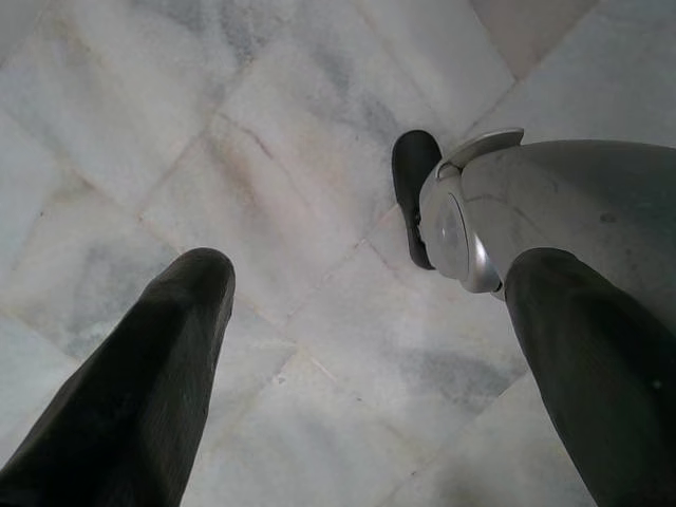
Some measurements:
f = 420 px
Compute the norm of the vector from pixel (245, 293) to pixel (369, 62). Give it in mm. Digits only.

352

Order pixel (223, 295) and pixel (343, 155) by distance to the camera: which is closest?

pixel (223, 295)

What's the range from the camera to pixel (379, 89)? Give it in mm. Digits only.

547

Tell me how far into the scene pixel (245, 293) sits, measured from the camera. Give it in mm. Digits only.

605

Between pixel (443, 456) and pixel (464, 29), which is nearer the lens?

pixel (464, 29)

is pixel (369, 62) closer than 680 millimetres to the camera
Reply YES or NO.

YES

